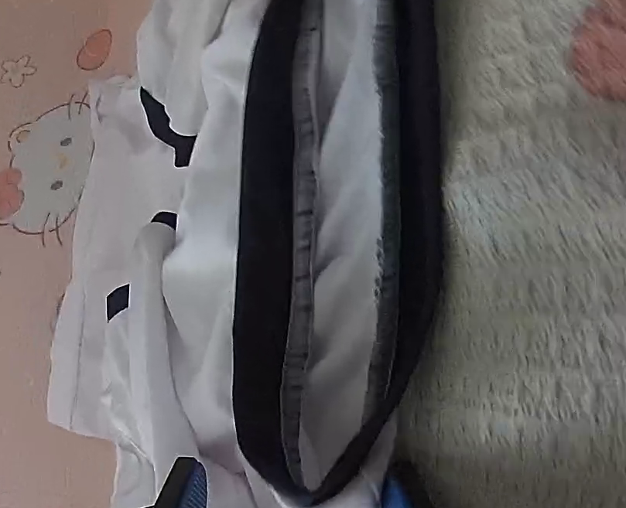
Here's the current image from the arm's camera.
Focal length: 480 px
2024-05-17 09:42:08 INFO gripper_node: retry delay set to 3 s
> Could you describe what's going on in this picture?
A white garment with black trim lies in loose folds across the middle of the view. On the left is a pink surface with a cartoon cat print, and on the right is a pale, fluffy fabric. Two dark gripper tips with blue parts show at the bottom edge.
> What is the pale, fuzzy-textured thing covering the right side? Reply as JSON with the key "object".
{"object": "fluffy blanket or similar plush fabric"}
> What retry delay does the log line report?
3 s
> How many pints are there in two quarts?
Four pints
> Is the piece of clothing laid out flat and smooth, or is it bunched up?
It is bunched up, with loose folds and creases.
> is the surface at 600,239 further away than 100 millimeters from cam
No.
> Find the depth of the surface at 360,495. [millimeters]
102 millimeters.
> For my depth test, please say which of the surface at 538,412 and the surface at 398,141 is the farther object.
The surface at 398,141.
> How far does the camera sit from the white garment @ 345,218 in millimeters?
117 millimeters.
